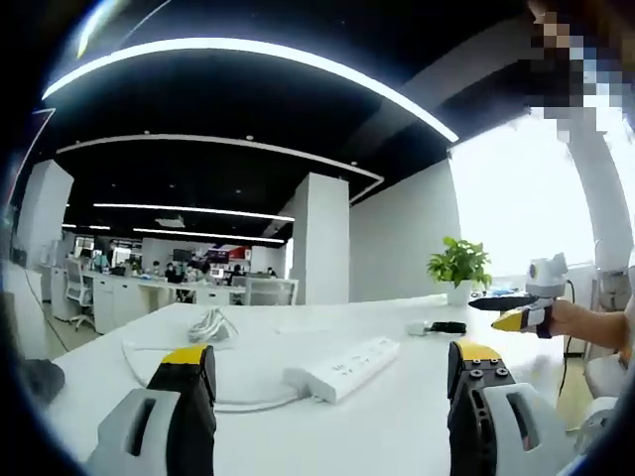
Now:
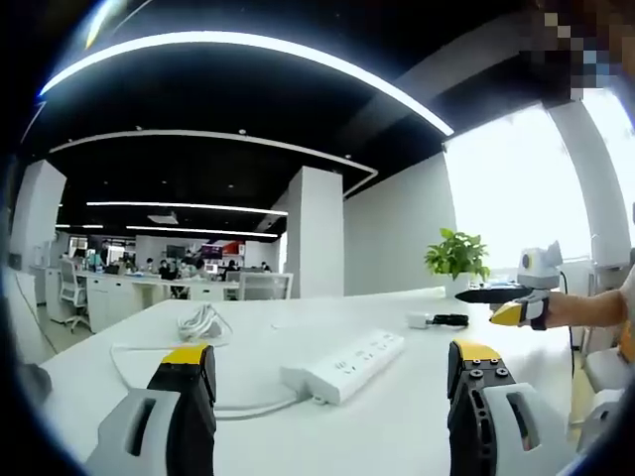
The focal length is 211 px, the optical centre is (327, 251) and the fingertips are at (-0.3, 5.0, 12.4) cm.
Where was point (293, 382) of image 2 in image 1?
[294, 381]
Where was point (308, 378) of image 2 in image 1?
[308, 378]
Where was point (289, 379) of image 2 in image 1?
[290, 379]
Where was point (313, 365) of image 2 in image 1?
[313, 367]
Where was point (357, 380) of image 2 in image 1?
[353, 382]
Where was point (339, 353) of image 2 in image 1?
[338, 357]
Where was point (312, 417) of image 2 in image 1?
[311, 414]
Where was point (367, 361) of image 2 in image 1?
[364, 365]
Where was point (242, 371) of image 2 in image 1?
[246, 370]
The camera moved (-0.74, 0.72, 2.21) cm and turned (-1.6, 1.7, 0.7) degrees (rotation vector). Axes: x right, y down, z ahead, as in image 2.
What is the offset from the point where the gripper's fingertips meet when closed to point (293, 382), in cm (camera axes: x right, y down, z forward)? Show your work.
Same point in image 1: (294, 381)
Lens distortion: too large to triangulate
Depth ≈ 21.4 cm
Right of the camera ≈ -4.1 cm
Down from the camera ≈ 15.7 cm
From the fingertips = (right, down, depth) − fingertips = (-4.1, 15.7, 21.4) − (-0.3, 5.0, 12.4) = (-3.8, 10.7, 9.0) cm
Is that point where the fingertips would close? no
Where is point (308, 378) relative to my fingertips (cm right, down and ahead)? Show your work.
Same point in image 1: (308, 378)
Lens distortion: too large to triangulate
Depth ≈ 20.1 cm
Right of the camera ≈ -2.1 cm
Down from the camera ≈ 14.0 cm
From the fingertips = (right, down, depth) − fingertips = (-2.1, 14.0, 20.1) − (-0.3, 5.0, 12.4) = (-1.8, 9.0, 7.7) cm
Is that point where the fingertips would close? no
